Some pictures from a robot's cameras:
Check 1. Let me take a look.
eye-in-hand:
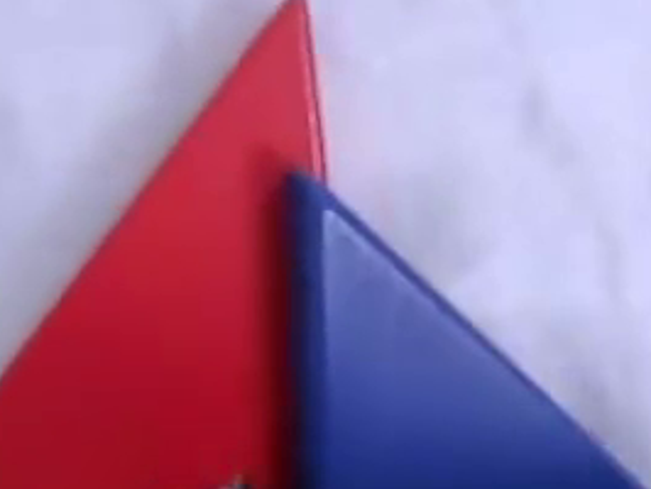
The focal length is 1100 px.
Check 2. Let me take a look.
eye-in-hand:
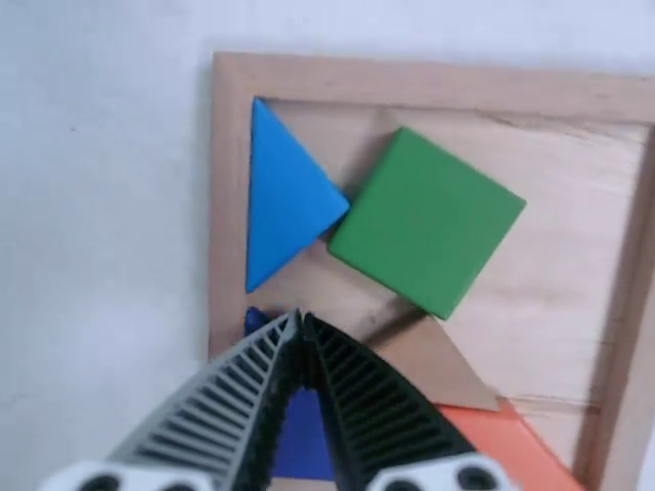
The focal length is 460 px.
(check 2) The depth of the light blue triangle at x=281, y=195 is 11.4 cm.
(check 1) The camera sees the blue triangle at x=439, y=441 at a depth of 11.5 cm.
